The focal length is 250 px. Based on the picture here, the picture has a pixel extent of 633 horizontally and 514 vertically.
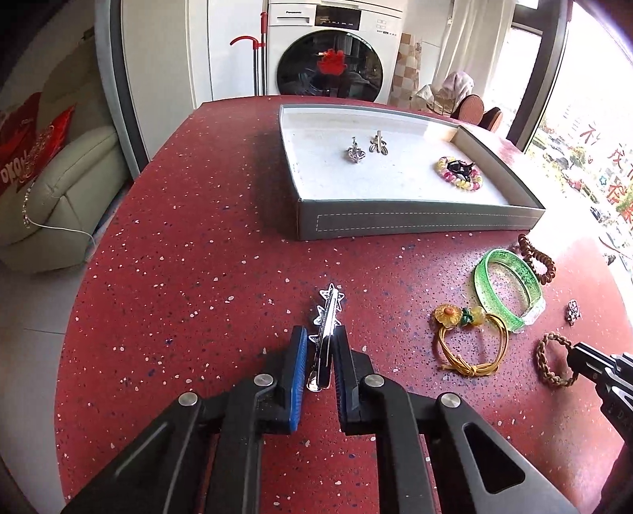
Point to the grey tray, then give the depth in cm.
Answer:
(416, 225), 18.3 cm

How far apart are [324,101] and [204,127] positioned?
22.6 centimetres

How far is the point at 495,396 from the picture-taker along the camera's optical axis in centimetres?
11.0

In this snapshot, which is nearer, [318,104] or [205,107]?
[318,104]

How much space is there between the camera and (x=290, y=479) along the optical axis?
8.4 centimetres

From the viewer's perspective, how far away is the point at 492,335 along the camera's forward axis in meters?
0.14

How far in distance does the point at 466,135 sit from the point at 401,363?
1.227 ft

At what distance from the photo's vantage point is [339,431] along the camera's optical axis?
0.336 feet

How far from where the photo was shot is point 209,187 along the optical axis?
21.7cm

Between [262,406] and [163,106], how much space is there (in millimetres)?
1033

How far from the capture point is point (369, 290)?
157 millimetres

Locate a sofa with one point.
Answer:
(50, 197)

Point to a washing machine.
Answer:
[333, 56]

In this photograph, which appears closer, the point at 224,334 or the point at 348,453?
the point at 348,453

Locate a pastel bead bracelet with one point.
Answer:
[463,182]

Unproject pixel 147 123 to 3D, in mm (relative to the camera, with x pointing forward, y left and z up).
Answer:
(699, 668, 541)

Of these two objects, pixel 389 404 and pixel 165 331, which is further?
pixel 165 331

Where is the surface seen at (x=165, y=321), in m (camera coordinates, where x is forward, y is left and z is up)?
(0.134, 0.098, -0.040)

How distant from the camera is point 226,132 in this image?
0.981 feet

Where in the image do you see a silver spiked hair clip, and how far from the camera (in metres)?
[327,312], 0.133 metres

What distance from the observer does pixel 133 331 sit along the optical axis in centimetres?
12.6

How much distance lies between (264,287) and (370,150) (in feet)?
0.69
